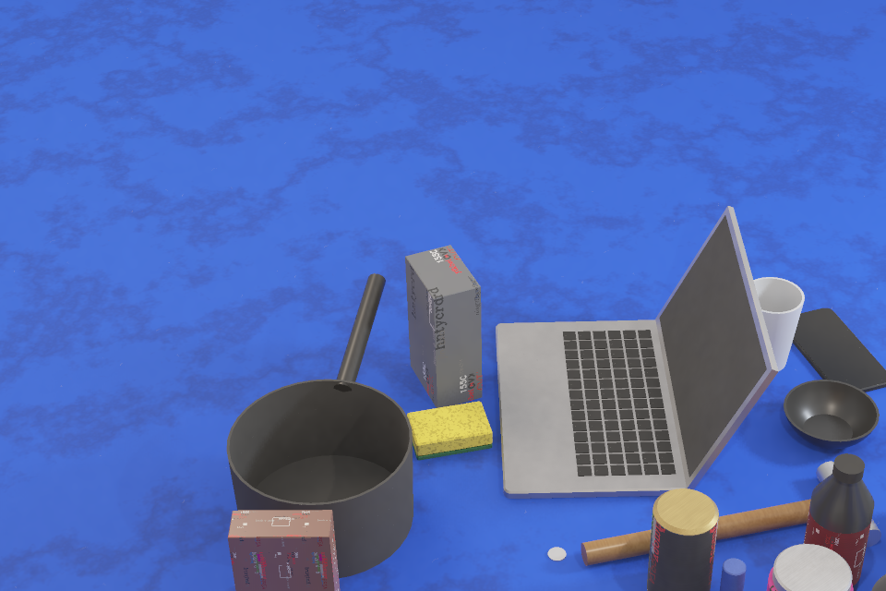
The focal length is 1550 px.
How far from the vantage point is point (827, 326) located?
1976 millimetres

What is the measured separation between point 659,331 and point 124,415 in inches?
26.50

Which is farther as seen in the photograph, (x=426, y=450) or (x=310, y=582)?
(x=426, y=450)

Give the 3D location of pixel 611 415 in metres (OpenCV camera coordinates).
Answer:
(0.200, 0.142, 1.845)

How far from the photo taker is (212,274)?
2.113 metres

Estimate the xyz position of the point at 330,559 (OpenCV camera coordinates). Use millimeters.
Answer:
(-108, 255, 1502)

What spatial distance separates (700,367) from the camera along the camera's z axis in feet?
5.948

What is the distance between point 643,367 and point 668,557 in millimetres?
390

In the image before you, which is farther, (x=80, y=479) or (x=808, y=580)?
(x=80, y=479)

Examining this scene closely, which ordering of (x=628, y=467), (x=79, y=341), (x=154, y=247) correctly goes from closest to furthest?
(x=628, y=467) → (x=79, y=341) → (x=154, y=247)

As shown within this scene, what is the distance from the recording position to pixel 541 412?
6.080ft

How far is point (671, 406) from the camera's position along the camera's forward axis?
185.5 cm

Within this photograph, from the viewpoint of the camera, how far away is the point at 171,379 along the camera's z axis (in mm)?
1937

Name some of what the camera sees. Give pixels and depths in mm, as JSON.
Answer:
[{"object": "pot", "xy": [331, 453], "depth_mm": 1813}, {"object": "laptop", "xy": [636, 386], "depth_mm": 1885}]

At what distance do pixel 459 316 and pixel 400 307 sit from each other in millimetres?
250

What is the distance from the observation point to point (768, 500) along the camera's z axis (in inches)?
68.59

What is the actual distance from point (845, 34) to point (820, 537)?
1.274m

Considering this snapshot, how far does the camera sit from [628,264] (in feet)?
6.914
